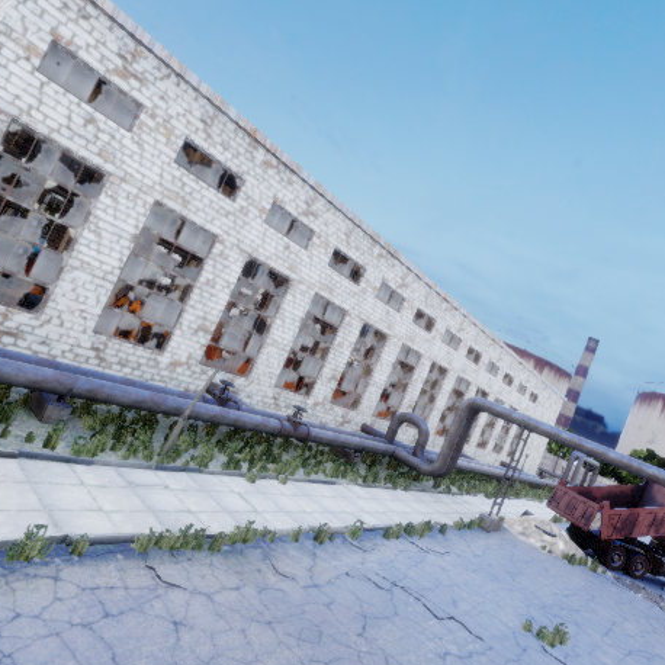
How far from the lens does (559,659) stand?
34.6ft

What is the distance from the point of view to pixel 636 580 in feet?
77.6

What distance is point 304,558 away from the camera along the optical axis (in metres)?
10.5

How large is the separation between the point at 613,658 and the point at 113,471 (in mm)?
13635

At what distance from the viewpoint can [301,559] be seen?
34.0 feet

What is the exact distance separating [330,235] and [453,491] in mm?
15986

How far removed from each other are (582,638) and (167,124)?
66.8 ft

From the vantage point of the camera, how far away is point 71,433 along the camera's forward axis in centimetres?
1198

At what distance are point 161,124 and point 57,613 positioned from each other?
14.8 meters

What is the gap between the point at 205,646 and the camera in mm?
6601

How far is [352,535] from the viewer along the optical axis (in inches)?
503

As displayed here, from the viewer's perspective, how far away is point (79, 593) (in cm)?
663

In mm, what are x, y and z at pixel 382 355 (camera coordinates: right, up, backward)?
(3171, -1385, -28741)

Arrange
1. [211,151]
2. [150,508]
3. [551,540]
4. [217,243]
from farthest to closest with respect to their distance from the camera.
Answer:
[551,540], [217,243], [211,151], [150,508]

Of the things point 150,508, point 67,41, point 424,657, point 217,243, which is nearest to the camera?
point 424,657

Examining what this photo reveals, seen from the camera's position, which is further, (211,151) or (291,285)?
(291,285)

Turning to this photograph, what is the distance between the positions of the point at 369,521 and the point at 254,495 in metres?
4.06

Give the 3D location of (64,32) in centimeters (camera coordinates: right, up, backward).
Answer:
(-766, 862, -1350)

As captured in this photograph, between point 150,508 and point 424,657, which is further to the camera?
point 150,508

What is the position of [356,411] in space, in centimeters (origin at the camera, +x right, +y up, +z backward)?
(154, -485, -2859)

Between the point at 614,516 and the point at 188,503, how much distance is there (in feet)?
70.9

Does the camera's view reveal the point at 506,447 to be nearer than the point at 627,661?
No

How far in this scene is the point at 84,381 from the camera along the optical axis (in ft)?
40.4
